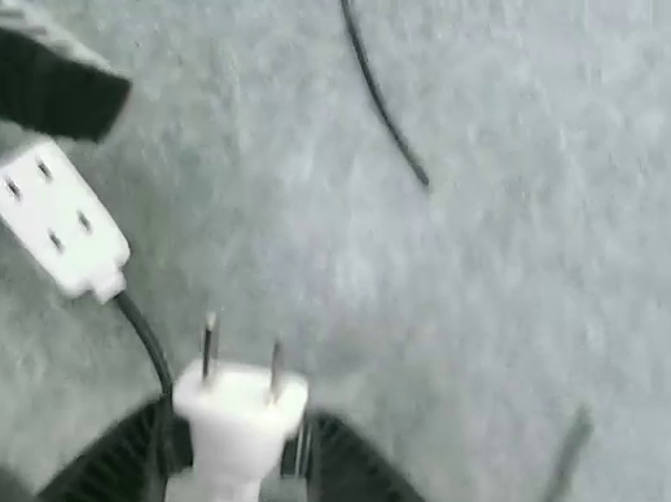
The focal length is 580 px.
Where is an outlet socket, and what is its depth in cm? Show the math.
Location: (53, 218)
Edges: (27, 250), (96, 197)
Apparent size = sqrt((96 - 27)^2 + (250 - 197)^2) = 87 px
True size ≈ 3.0 cm
Depth = focal length * true size / apparent size = 580 * 3.0 / 87 = 20.0 cm
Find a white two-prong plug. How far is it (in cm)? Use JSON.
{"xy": [238, 403], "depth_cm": 11.0}
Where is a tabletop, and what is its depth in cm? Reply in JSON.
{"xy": [522, 286], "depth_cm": 29.2}
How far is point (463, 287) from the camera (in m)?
0.28
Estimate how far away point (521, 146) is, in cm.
28.9
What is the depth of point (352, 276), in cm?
26.1
